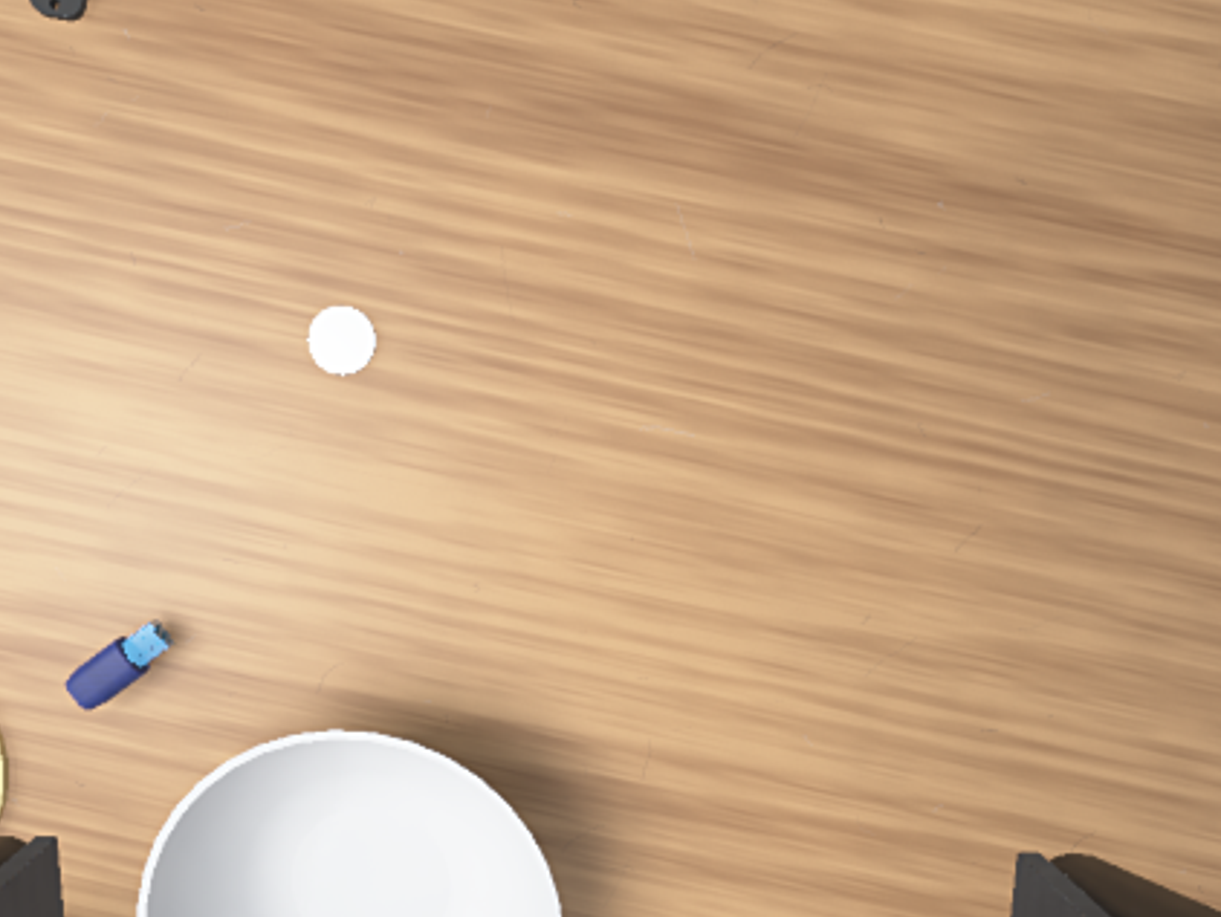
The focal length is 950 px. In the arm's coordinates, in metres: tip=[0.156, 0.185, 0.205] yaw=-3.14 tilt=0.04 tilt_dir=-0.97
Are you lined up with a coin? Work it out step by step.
Coin: at (342, 339)
Going straight down, the gripper lands at: (551, 556)
Offset right in the picture ≈ -0.079 m
Offset up in the picture ≈ 0.080 m
Picture right, in the arm's axes = (cos(yaw), sin(yaw)) = (cos(-3.14), sin(-3.14)) = (-1.000, -0.002)
Picture up, in the arm's axes = (-sin(yaw), cos(yaw)) = (0.002, -1.000)
Move = offset right × picture right + offset up × picture up = -0.079 × (-1.000, -0.002) + 0.080 × (0.002, -1.000) = (0.079, -0.080) m
Target = tip + move = (0.156, 0.185) + (0.079, -0.080) = (0.235, 0.105) m
Distance to move = √(0.079² + (-0.080)²) = 0.112 m
Lined up (within 0.02 m)? 0.112 ≥ 0.02, so no
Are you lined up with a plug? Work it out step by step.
Plug: at (117, 666)
Going straight down, the gripper lands at: (551, 556)
Offset right in the picture ≈ -0.165 m
Offset up in the picture ≈ -0.043 m
Picture right, in the arm's axes = (cos(yaw), sin(yaw)) = (cos(-3.14), sin(-3.14)) = (-1.000, -0.002)
Picture up, in the arm's axes = (-sin(yaw), cos(yaw)) = (0.002, -1.000)
Move = offset right × picture right + offset up × picture up = -0.165 × (-1.000, -0.002) + (-0.043) × (0.002, -1.000) = (0.165, 0.043) m
Target = tip + move = (0.156, 0.185) + (0.165, 0.043) = (0.321, 0.228) m
Distance to move = √(0.165² + 0.043²) = 0.171 m
Lined up (within 0.02 m)? 0.171 ≥ 0.02, so no
